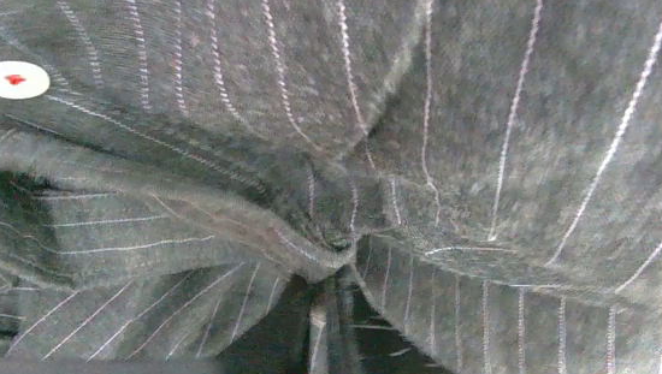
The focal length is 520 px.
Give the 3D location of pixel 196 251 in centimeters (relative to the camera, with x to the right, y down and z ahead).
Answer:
(-5.2, 2.5, 19.9)

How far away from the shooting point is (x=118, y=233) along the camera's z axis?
198 millimetres

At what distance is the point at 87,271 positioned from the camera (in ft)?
0.651

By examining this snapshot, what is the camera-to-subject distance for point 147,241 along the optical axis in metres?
0.199

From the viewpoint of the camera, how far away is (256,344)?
0.087 m

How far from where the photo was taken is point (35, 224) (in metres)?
0.192

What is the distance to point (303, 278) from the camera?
13.1 centimetres

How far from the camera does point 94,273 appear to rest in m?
0.199

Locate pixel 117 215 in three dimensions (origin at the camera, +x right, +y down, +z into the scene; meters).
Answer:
(-0.082, 0.011, 0.198)

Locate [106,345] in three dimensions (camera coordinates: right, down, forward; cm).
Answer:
(-8.7, 6.1, 19.7)

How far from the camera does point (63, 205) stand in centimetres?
19.8

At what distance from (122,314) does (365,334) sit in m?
0.143

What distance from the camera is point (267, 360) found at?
0.080 metres
